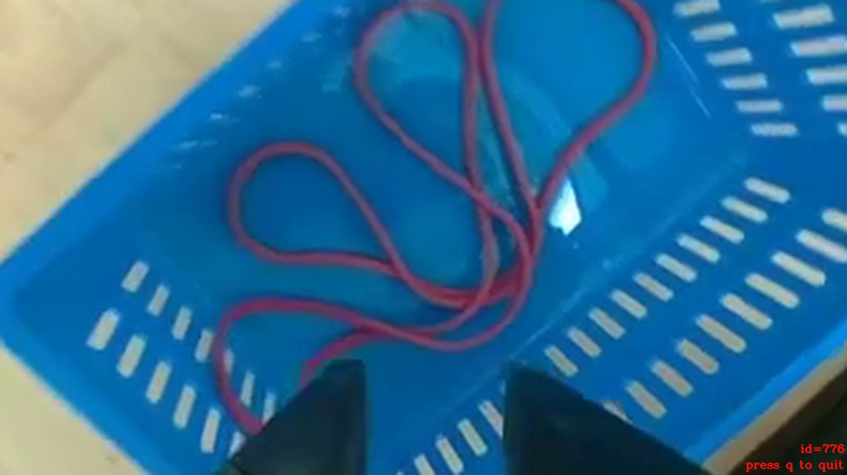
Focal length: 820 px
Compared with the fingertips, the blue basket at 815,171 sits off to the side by three inches to the right.
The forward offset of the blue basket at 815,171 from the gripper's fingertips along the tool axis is three inches.
